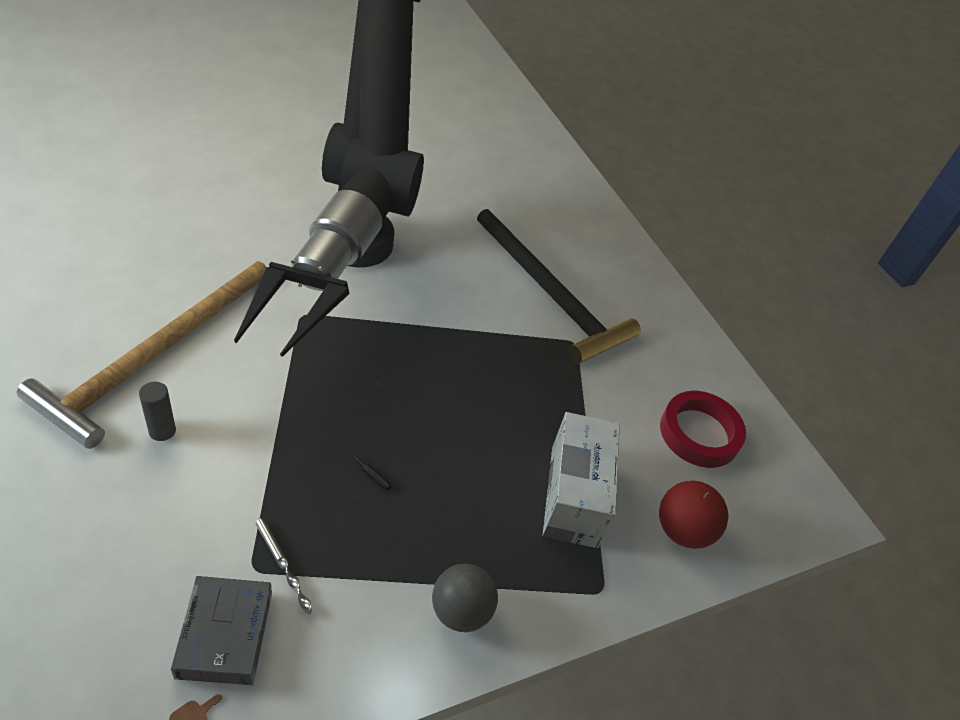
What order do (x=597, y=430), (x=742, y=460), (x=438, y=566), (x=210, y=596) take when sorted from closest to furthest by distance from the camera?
(x=210, y=596)
(x=438, y=566)
(x=597, y=430)
(x=742, y=460)

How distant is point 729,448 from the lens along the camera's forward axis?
1.02 meters

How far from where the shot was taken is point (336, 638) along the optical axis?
2.660ft

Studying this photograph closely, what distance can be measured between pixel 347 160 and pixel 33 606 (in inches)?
22.88

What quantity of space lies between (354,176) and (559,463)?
1.367 feet

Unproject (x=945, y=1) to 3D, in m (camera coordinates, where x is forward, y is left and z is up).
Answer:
(4.592, -2.621, 2.019)

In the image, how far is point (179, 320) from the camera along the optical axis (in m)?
1.02

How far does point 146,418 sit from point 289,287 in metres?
0.29

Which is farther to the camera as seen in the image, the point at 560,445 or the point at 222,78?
the point at 222,78

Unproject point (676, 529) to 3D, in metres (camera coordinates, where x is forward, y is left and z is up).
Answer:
(0.905, -0.218, -0.188)

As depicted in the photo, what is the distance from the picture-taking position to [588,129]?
315.0cm

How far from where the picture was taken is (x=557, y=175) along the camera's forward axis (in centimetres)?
138.7

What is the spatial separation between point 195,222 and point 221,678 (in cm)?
66.8

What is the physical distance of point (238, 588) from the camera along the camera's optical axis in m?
0.80

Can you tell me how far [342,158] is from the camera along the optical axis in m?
1.05

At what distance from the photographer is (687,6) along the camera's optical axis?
402.6 centimetres

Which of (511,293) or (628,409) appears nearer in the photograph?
(628,409)

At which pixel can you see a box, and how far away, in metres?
(222, 631), 0.771 metres
